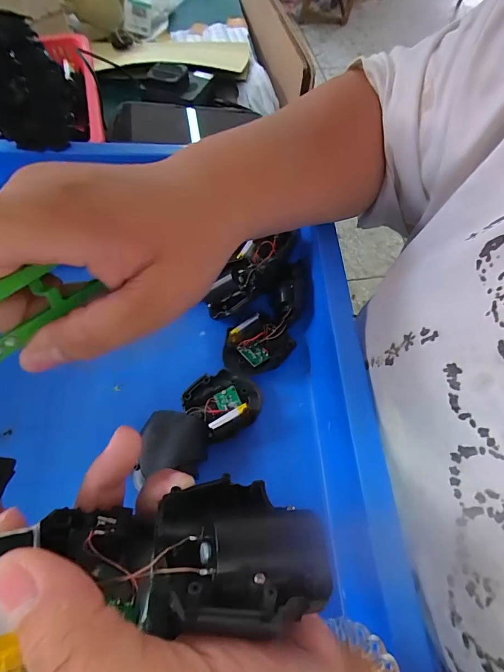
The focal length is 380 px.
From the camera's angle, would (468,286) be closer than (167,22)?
Yes

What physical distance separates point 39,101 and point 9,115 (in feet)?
0.092

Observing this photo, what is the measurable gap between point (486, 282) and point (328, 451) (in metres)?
0.166

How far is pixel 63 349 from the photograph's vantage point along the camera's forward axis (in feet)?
0.469

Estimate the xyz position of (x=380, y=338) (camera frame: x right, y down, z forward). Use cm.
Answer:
(8.2, 0.2, 23.7)

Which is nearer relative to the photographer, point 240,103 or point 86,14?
point 240,103

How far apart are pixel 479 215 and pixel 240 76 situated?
457 mm

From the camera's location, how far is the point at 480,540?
0.167 m

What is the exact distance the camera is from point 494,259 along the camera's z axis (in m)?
0.182

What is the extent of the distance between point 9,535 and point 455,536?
0.187 metres

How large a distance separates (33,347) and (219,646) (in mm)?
113

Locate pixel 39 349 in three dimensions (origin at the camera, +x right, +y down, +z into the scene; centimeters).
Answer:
(-7.9, 0.5, 14.0)

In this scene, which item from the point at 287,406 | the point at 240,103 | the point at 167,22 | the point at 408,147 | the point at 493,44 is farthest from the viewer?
the point at 167,22

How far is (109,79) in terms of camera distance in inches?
20.36

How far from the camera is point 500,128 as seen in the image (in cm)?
19.4

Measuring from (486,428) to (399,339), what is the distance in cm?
6.4

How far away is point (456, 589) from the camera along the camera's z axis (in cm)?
16.7

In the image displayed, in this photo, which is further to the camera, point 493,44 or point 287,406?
point 287,406

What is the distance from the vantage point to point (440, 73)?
22.2cm

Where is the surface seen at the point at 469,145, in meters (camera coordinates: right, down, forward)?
(0.119, -0.103, 0.205)

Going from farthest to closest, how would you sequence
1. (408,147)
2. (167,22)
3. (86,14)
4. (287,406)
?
(167,22)
(86,14)
(287,406)
(408,147)

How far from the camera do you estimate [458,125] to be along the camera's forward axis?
0.685 feet

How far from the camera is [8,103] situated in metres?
0.311
